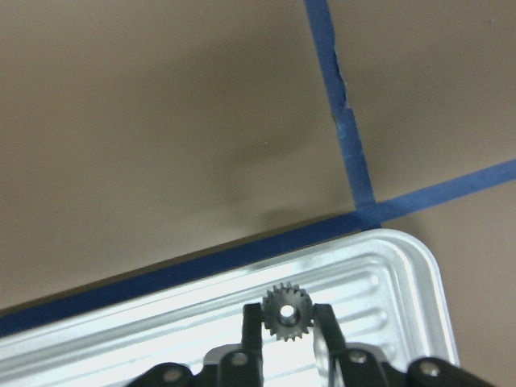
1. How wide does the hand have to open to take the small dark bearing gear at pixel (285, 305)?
2.0 cm
